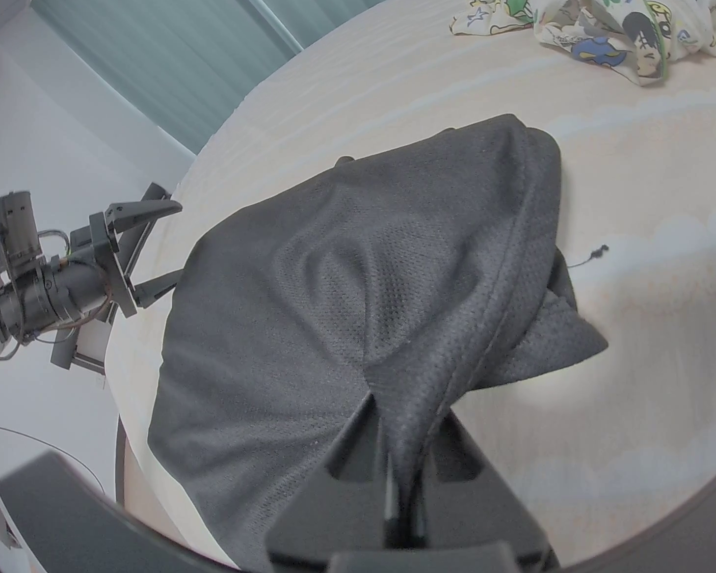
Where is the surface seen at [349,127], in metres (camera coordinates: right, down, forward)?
(-0.011, -0.147, 0.212)

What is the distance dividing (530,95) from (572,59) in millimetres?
55

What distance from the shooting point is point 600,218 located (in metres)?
0.070

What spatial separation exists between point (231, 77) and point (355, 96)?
70.56 inches

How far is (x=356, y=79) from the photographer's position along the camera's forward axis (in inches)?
10.56

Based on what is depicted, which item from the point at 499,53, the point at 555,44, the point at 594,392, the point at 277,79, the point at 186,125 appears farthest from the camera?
the point at 186,125

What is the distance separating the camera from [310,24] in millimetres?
953

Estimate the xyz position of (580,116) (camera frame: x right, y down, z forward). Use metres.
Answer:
(0.115, -0.087, 0.083)

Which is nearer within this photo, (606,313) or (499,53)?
(606,313)

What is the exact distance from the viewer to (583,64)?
0.086 m

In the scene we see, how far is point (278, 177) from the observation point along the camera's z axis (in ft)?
0.852

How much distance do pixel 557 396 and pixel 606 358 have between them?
0.021 m

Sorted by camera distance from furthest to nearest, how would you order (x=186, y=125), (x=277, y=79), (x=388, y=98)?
1. (x=186, y=125)
2. (x=277, y=79)
3. (x=388, y=98)

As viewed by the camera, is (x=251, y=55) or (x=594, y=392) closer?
(x=594, y=392)

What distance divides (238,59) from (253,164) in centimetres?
160.4

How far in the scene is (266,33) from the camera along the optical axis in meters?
1.005

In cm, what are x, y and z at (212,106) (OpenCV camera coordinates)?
(-116.0, -129.6, 152.4)

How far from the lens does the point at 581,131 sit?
8.2cm

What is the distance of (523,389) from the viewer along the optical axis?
74 millimetres

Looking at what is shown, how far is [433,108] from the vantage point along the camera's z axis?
0.501 ft

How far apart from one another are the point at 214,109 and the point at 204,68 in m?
0.346

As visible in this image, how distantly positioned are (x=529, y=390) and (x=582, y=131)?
12.5 cm

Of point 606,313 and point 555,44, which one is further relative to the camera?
point 555,44
